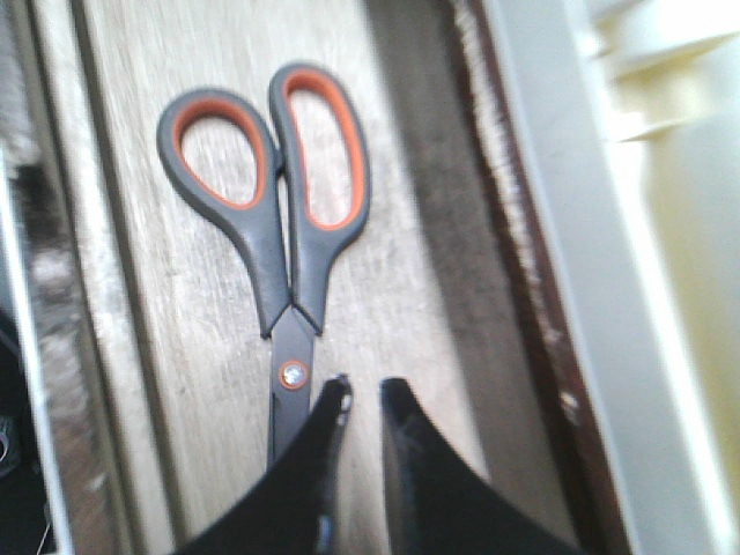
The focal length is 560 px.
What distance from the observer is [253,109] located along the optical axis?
21.4 centimetres

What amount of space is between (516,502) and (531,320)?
3.72 inches

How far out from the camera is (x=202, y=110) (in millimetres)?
211

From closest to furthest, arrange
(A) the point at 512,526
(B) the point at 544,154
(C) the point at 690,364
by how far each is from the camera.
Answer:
(A) the point at 512,526 → (C) the point at 690,364 → (B) the point at 544,154

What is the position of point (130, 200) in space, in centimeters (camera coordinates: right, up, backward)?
(-8.7, 2.3, -20.3)

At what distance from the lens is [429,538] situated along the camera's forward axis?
72 mm

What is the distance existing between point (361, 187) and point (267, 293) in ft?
0.184

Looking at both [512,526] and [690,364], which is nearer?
[512,526]

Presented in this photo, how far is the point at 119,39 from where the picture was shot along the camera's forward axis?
8.34 inches

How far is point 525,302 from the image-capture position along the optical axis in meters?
0.162

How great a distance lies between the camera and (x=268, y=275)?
20.5 centimetres

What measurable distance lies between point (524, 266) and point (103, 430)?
11.9 cm

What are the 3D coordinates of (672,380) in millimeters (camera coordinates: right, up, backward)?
(69, -27, -133)

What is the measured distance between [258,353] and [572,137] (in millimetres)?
130

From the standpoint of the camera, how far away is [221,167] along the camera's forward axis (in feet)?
0.708

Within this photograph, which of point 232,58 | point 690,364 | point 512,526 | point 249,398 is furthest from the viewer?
point 232,58

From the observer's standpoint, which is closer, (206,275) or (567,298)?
(567,298)

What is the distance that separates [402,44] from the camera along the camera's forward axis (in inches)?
9.97

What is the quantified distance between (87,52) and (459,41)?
0.446ft

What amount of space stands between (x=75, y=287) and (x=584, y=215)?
133 mm

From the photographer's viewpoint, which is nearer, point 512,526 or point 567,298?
point 512,526

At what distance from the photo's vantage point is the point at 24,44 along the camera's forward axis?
14.8cm

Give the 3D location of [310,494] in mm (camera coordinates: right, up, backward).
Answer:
(-9, -32, -81)
